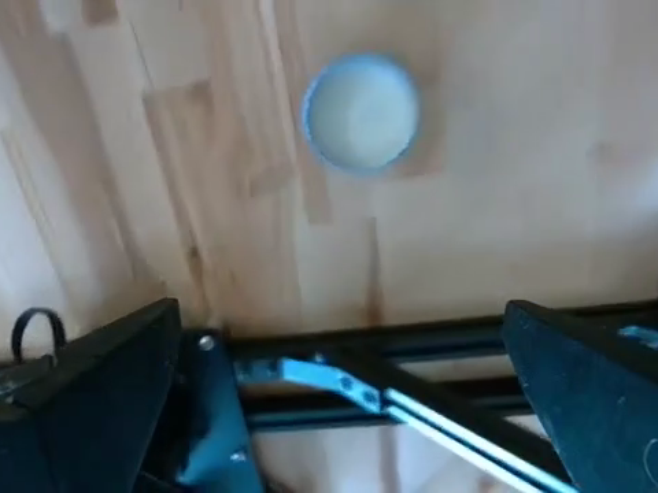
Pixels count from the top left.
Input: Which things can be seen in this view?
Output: Pale round dish, wooden surface, dark gripper jaws, black rails, metal brackets
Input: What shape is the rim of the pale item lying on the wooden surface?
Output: The rim is round, like a circle.
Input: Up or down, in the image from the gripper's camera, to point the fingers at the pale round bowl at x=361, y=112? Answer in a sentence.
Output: The gripper should go up.
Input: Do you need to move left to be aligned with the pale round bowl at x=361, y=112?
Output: No
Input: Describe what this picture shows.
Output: A small white bowl or dish with a blue rim sits on a light wooden surface, with dark gripper jaws, black rails and metal brackets across the lower part of the view.
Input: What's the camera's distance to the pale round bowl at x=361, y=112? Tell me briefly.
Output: Somewhere near 9.3 inches.
